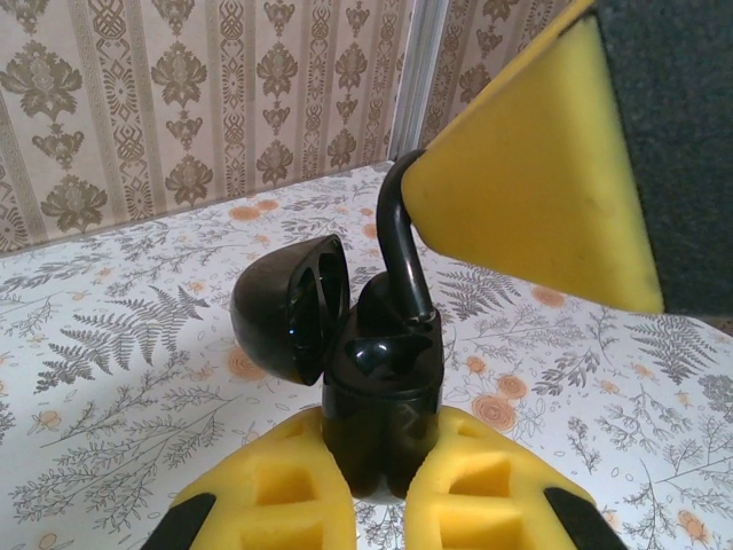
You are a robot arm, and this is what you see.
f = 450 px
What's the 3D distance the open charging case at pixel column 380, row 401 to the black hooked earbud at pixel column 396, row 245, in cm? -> The distance is about 2.8 cm.
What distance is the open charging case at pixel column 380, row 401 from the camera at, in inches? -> That's 2.6 in.
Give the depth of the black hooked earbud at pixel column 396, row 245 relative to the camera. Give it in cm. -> Maybe 8.0 cm.
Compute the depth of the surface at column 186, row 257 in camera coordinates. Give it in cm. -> Somewhere near 50.7 cm.
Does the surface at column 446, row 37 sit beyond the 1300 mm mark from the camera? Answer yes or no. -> No.
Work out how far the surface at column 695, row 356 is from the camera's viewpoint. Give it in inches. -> 19.7 in, roughly.
